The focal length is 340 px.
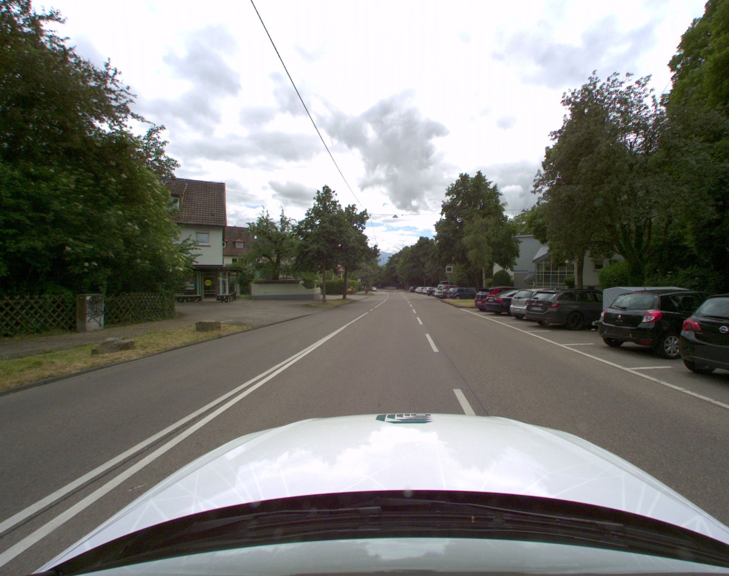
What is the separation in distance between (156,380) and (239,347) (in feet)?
10.4

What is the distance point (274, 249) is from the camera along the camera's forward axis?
37.5 metres

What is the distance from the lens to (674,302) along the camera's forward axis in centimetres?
670

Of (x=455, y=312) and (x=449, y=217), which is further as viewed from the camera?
(x=449, y=217)

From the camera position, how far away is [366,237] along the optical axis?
124ft

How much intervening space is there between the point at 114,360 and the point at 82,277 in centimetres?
621

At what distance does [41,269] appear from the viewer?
1118 centimetres

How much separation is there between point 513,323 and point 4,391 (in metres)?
13.7

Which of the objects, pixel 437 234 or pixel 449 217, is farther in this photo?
pixel 437 234

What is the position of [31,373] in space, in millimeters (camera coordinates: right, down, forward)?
(-5761, 1468, 6551)

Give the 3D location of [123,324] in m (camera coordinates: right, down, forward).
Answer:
(-8.75, 1.32, 13.42)

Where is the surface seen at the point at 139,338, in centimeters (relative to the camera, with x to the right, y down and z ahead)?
(-628, 140, 1027)

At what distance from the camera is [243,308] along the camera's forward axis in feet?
80.7

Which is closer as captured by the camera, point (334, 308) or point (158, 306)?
point (158, 306)

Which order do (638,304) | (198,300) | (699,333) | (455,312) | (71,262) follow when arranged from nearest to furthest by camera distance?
1. (699,333)
2. (638,304)
3. (71,262)
4. (455,312)
5. (198,300)

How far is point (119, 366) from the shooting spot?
7.54m

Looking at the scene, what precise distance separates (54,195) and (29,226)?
1117mm

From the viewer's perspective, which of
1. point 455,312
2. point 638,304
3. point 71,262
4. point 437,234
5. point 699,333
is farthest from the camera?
point 437,234

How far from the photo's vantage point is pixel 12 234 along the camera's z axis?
952cm

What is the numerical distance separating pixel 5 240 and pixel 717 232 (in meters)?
24.7

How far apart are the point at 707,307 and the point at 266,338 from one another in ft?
35.2

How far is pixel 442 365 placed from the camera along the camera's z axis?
6325 millimetres

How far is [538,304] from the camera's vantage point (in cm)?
1177
